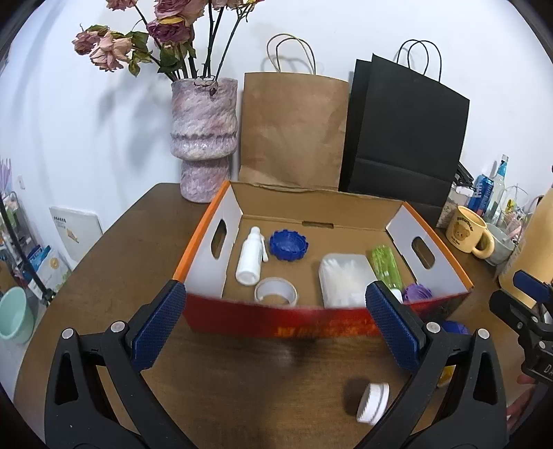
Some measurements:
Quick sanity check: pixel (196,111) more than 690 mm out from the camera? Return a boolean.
false
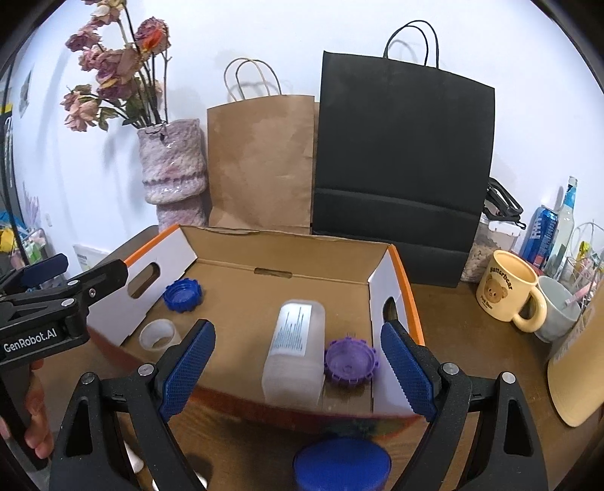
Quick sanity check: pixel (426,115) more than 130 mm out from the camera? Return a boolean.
true
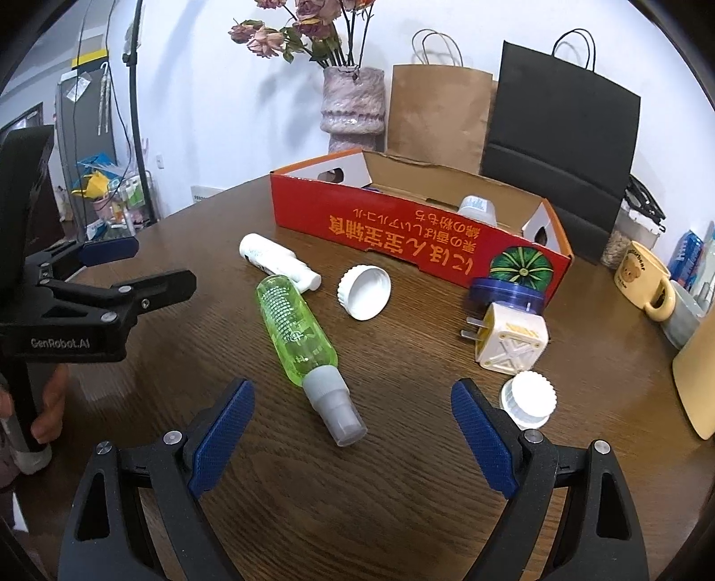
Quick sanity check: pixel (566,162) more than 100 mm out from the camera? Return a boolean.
true
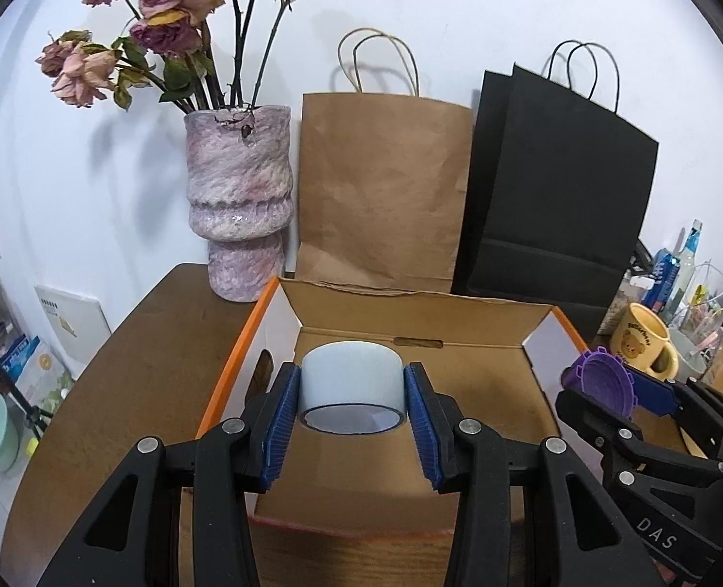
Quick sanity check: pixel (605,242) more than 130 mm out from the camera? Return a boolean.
true
